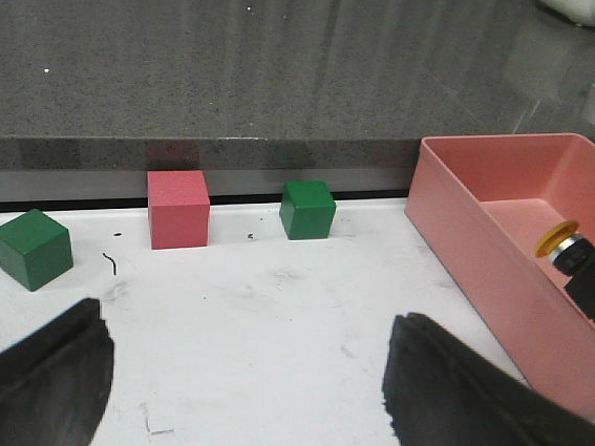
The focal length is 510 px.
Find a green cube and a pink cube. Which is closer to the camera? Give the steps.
Green cube: pixel (32, 242), depth: about 46.7 cm
Pink cube: pixel (178, 200), depth: about 52.2 cm
Depths: 46.7 < 52.2
Closer: green cube
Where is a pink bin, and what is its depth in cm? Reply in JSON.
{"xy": [488, 194], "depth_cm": 68.7}
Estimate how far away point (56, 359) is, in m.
0.086
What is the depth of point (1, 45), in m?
0.660
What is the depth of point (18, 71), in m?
0.613
